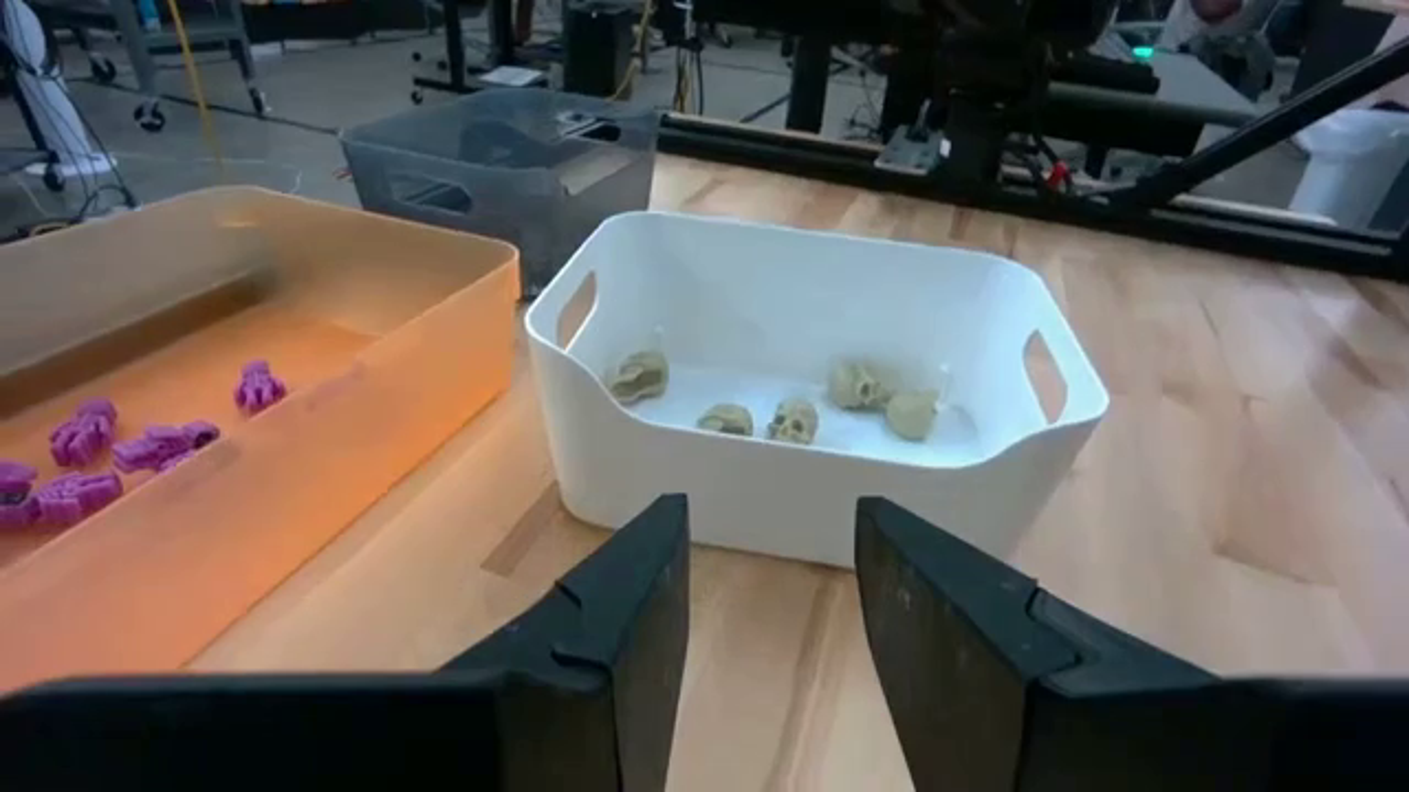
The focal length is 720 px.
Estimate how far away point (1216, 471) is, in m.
0.335
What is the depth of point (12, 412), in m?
0.301
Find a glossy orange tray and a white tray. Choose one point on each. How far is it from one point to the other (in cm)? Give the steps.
Glossy orange tray: pixel (232, 276), depth ≈ 38.2 cm
White tray: pixel (760, 300), depth ≈ 35.0 cm
Offset across the image ≈ 28.4 cm
Depth offset = 38.2 - 35.0 = 3.2 cm
Total distance = √(offset across the image² + depth offset²) = √(28.4² + 3.2²) = 28.6 cm
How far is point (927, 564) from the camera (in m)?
0.081
